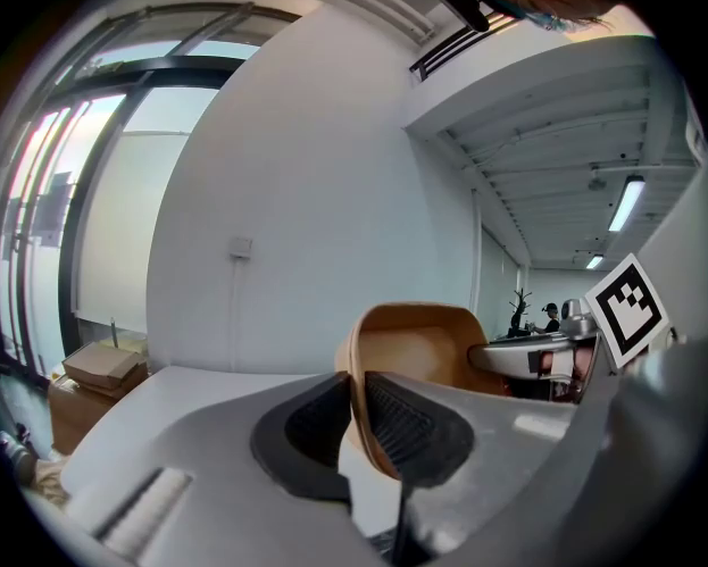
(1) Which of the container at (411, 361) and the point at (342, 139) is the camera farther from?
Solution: the point at (342, 139)
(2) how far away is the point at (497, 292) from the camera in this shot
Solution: approximately 235.1 cm
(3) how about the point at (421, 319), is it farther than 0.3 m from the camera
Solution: no
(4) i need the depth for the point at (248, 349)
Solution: approximately 60.3 cm
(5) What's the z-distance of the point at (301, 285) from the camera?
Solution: approximately 71.1 cm
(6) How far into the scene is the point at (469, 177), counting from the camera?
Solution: approximately 138.6 cm
